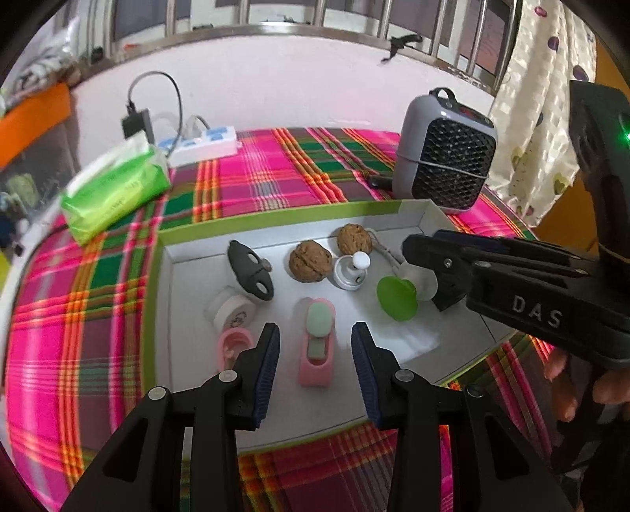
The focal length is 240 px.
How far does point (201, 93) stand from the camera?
325 millimetres

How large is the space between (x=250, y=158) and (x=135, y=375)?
29.3cm

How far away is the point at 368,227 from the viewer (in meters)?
0.212

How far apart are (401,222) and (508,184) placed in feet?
2.015

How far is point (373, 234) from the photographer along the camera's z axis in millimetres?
204

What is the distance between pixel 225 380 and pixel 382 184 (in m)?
0.270

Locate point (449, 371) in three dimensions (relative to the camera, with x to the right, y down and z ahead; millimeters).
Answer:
(93, 72, 138)

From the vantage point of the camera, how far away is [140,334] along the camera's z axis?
132 mm

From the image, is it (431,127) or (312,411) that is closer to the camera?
(312,411)

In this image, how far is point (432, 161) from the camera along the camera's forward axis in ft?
0.674

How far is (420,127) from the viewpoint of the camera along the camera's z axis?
186mm

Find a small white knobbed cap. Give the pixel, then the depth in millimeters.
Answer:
(351, 272), 164 millimeters

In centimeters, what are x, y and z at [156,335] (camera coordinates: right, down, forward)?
(-9.2, 3.9, 11.4)

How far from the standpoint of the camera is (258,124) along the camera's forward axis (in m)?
0.408

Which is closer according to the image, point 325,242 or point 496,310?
point 496,310

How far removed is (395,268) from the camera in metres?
0.190

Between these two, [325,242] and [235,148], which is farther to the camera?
[235,148]

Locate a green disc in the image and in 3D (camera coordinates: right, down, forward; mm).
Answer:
(398, 295), at (55, 18, 152)

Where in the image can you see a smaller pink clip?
(235, 347)

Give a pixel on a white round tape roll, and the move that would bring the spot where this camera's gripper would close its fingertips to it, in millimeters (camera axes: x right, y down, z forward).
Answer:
(232, 315), offset (-46, -8, -1)

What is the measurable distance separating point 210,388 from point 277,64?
48.7 cm
